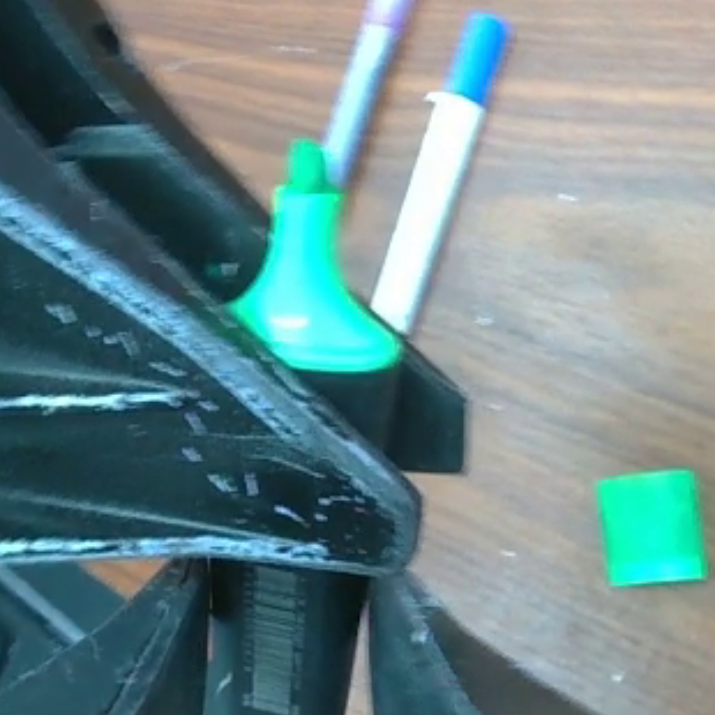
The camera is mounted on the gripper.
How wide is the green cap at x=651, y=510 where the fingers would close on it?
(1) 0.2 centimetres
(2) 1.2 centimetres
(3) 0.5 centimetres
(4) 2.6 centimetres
(4) 2.6 centimetres

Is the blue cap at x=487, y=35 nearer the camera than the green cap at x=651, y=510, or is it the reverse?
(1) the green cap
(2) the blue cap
(1) the green cap

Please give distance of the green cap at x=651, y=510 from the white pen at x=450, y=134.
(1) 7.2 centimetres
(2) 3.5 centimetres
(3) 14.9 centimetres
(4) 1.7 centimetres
(3) 14.9 centimetres

